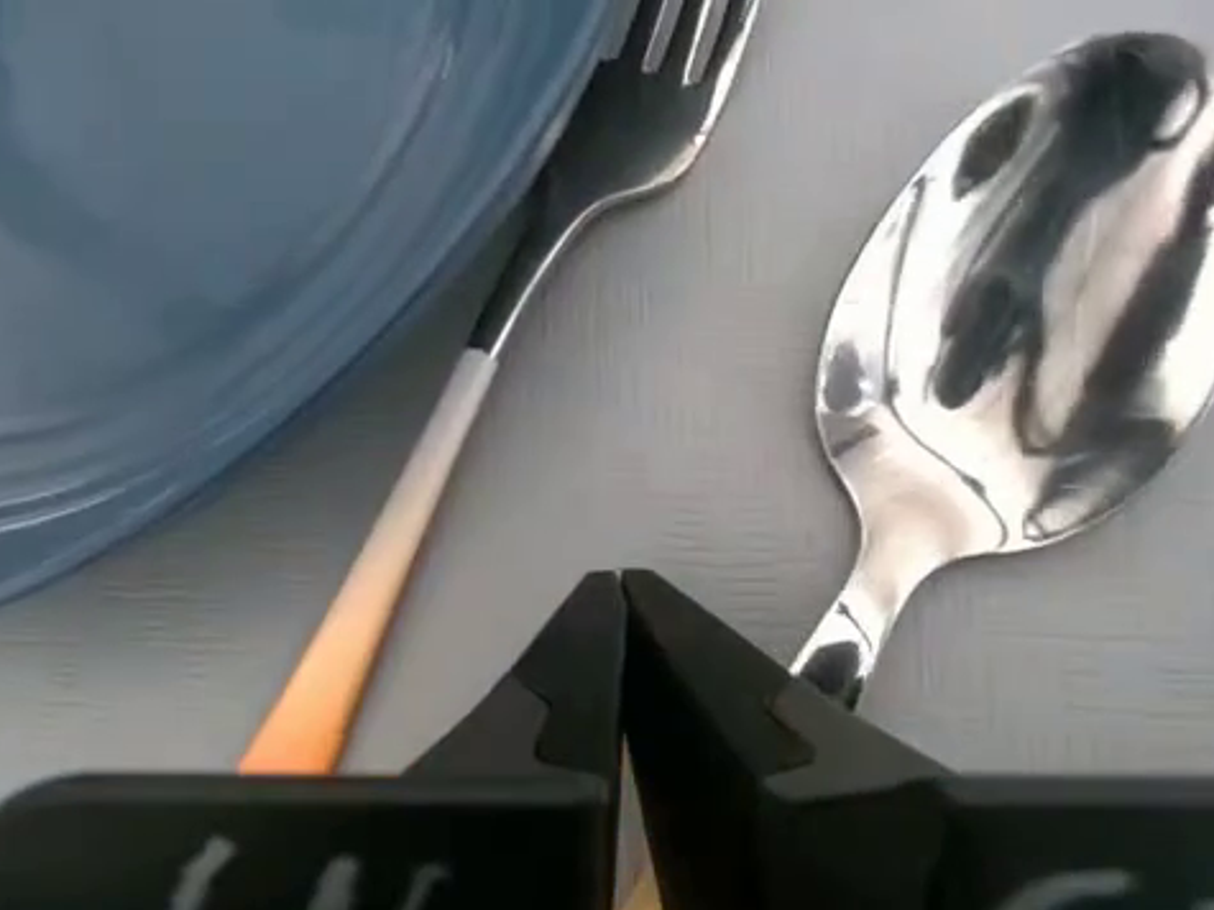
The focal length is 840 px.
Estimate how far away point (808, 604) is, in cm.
10.6
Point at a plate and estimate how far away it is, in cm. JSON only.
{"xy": [90, 210], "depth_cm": 14.3}
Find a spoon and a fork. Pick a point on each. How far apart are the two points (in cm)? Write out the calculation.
Spoon: at (1038, 313), depth ≈ 10.4 cm
Fork: at (660, 90), depth ≈ 12.3 cm
Offset across the image ≈ 5.8 cm
Depth offset = 12.3 − 10.4 = 1.9 cm
Distance = √(offset across the image² + depth offset²) = √(5.8² + 1.9²) = 6.1 cm
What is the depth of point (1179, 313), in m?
0.101
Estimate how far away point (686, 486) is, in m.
0.113
